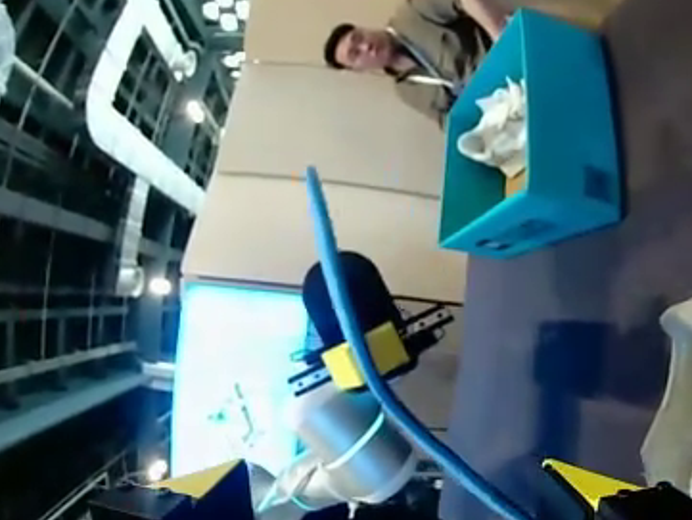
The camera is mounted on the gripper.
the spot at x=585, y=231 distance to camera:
1.6 feet
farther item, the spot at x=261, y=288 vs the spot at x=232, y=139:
the spot at x=232, y=139
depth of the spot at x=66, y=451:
13.2 feet
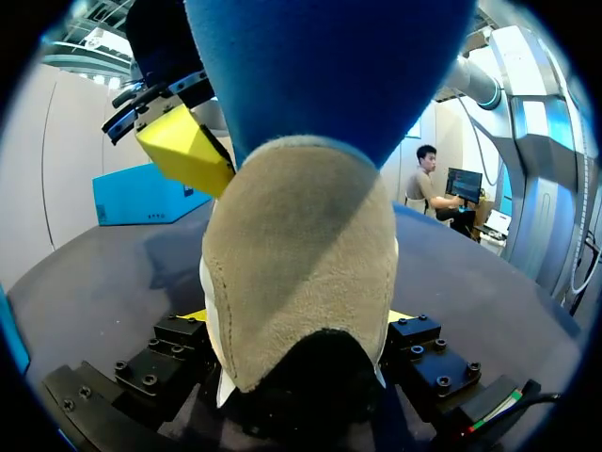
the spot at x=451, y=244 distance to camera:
0.9 feet
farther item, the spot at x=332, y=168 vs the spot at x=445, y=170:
the spot at x=445, y=170
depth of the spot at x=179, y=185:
1.3 feet
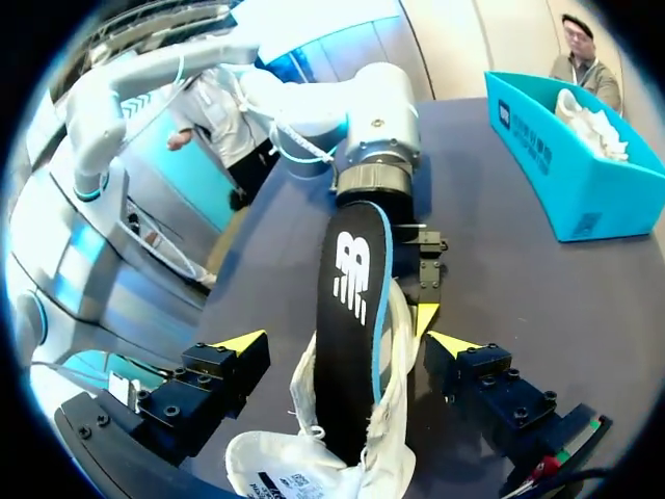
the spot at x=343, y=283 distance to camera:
0.5 feet
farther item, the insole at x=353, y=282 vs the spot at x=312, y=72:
the spot at x=312, y=72
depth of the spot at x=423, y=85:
4.0 feet
